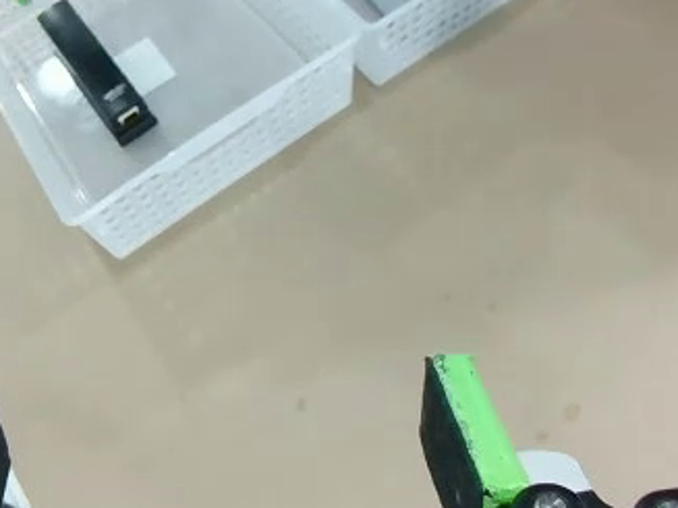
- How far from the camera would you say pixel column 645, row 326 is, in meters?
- 0.422 m
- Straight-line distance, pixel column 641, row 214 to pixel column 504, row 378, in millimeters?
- 138 mm
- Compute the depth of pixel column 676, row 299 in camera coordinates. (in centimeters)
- 42.3 cm
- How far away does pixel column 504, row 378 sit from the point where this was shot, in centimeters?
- 43.1 cm
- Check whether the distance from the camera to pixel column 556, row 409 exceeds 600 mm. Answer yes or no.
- no
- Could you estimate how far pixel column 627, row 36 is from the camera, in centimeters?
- 51.8 cm
